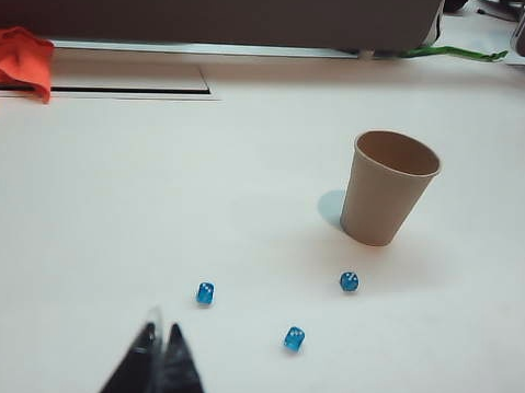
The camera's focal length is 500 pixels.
[request] Where is the cup at pixel (383, 173) left-right relative to the gripper fingers, and how far?
a. 6.2 inches right
b. 6.2 inches left
[reply] a.
[request] What is the projected distance from the fingertips to the cup at pixel (383, 173) along the approach direction?
a. 7.5 inches
b. 12.0 inches
c. 4.7 inches
[reply] b.
